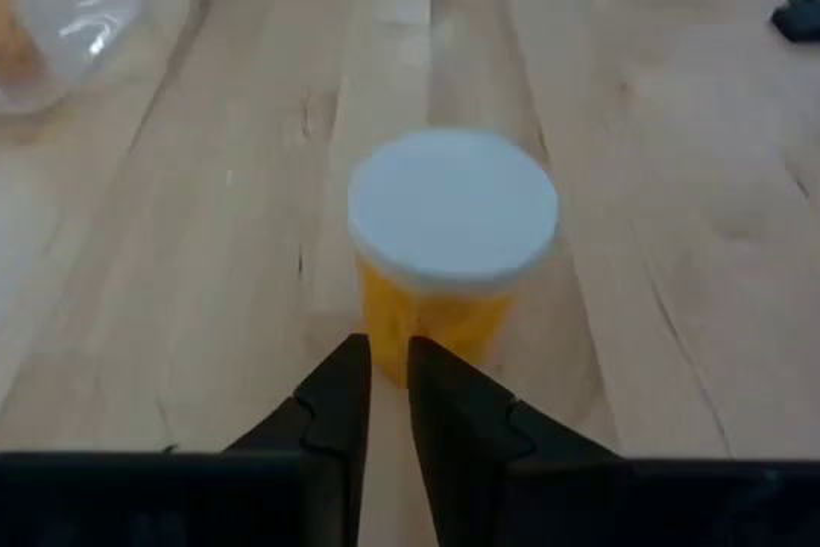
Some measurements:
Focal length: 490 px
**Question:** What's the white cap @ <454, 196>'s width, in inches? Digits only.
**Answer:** 1.8

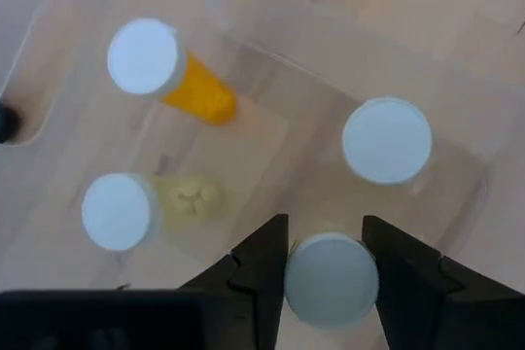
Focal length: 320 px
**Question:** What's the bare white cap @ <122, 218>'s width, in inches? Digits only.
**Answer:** 1.0

